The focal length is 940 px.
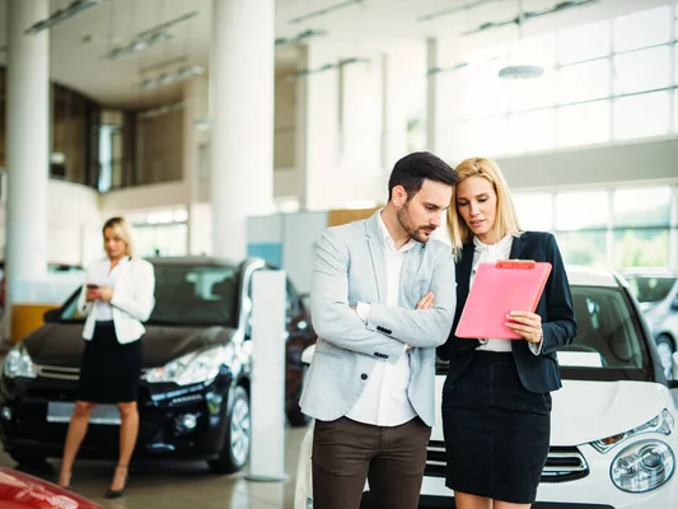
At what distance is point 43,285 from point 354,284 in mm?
13524

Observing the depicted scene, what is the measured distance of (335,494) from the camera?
8.36 feet

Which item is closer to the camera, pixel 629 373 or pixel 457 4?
pixel 629 373

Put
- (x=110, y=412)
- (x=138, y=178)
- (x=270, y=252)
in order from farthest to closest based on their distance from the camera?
(x=138, y=178)
(x=270, y=252)
(x=110, y=412)

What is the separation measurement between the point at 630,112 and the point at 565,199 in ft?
8.61

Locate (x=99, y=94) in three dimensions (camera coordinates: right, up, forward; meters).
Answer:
(-8.62, 5.76, 33.98)

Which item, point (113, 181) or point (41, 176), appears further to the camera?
point (113, 181)

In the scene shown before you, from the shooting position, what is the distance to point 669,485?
3328 mm

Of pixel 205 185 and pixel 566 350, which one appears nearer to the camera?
pixel 566 350

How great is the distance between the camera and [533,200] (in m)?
23.2

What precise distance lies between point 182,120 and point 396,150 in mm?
10297

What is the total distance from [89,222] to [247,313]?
2936 centimetres

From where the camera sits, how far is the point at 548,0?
19761mm

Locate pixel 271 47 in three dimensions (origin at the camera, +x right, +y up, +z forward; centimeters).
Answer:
(-99, 305, 1389)

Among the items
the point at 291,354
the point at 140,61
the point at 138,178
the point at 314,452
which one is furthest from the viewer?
the point at 138,178

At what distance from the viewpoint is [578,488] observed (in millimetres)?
3293

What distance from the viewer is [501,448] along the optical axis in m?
2.71

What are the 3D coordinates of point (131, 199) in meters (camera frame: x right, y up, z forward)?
(-7.58, 2.02, 34.44)

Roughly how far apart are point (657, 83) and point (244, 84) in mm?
11211

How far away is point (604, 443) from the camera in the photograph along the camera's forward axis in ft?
11.1

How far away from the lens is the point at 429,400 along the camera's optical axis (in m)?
2.58

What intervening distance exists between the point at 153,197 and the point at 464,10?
15622 millimetres

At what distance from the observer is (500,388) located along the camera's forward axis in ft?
8.91
